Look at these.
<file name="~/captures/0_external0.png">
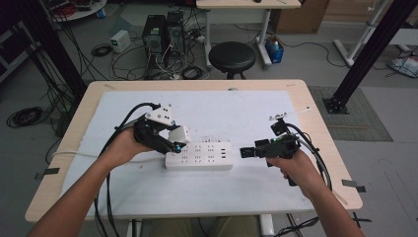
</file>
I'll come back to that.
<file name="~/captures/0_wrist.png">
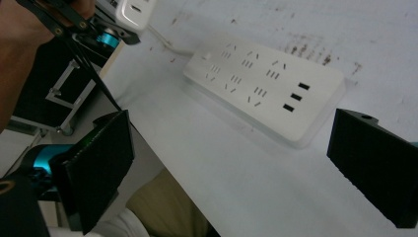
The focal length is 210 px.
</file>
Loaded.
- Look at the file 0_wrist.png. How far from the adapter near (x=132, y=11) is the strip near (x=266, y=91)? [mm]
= 161
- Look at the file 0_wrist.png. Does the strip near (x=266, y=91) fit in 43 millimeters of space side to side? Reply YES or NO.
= NO
